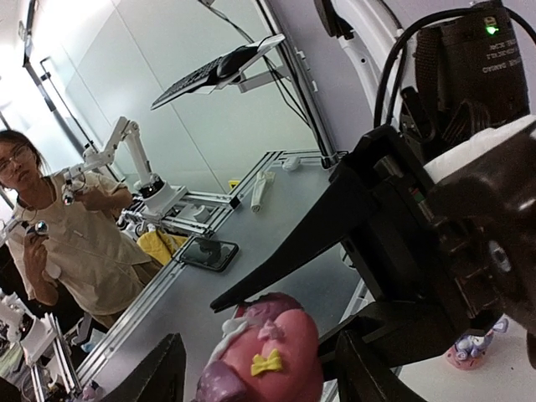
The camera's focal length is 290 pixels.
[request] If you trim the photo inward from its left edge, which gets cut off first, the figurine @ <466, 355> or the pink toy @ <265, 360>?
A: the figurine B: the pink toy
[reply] B
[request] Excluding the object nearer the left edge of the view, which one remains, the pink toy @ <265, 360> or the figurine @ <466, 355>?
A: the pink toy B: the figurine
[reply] B
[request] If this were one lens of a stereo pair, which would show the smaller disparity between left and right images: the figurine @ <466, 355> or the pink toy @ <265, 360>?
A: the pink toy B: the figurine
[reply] B
